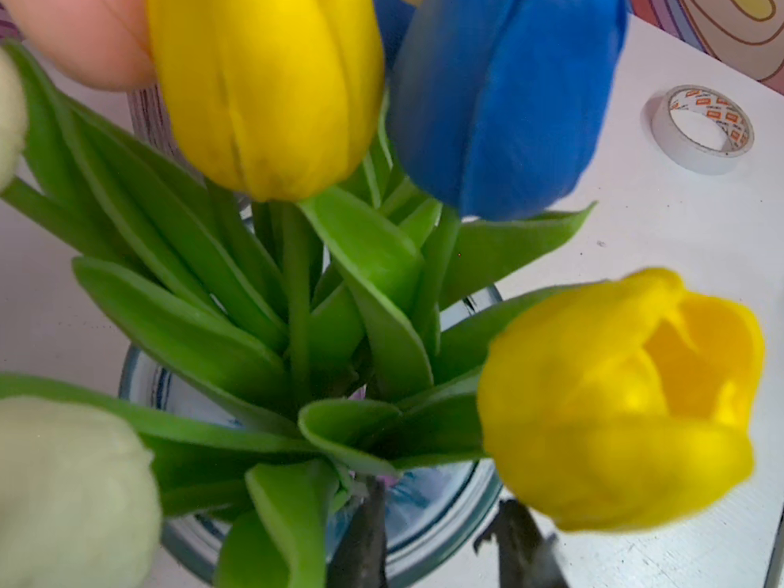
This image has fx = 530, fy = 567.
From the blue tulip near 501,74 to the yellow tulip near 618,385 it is 3.6 cm.
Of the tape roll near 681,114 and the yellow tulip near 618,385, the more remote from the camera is the tape roll.
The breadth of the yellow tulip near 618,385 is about 3.7 cm.
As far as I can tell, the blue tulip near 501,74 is 6.2 cm from the camera.
